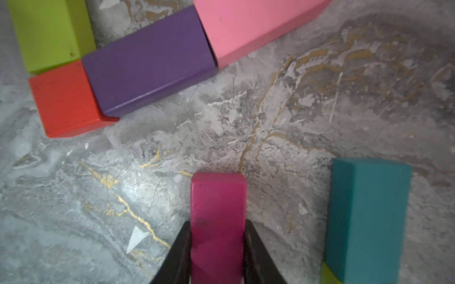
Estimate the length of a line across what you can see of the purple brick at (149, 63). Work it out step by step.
Actual size ≈ 6.0 cm
Edges: (92, 88), (206, 39)
Size in pixels = √((206 − 92)² + (88 − 39)²) = 124 px
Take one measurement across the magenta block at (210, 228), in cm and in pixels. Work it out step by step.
Actual size ≈ 2.7 cm
Edges: (190, 228), (244, 229)
Size in pixels = √((244 − 190)² + (229 − 228)²) = 54 px
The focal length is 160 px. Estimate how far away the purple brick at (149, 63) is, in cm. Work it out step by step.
Distance = focal length × actual size ÷ size in pixels = 160 × 6.0 ÷ 124 = 7.7 cm
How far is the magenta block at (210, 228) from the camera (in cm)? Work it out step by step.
Distance = focal length × actual size ÷ size in pixels = 160 × 2.7 ÷ 54 = 8.0 cm
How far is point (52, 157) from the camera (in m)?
0.097
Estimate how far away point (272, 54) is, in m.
0.088
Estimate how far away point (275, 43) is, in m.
0.088
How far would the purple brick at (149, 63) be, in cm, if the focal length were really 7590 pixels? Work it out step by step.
Distance = focal length × actual size ÷ size in pixels = 7590 × 6.0 ÷ 124 = 367.3 cm
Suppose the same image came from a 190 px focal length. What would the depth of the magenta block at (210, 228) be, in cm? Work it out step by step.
Distance = focal length × actual size ÷ size in pixels = 190 × 2.7 ÷ 54 = 9.5 cm
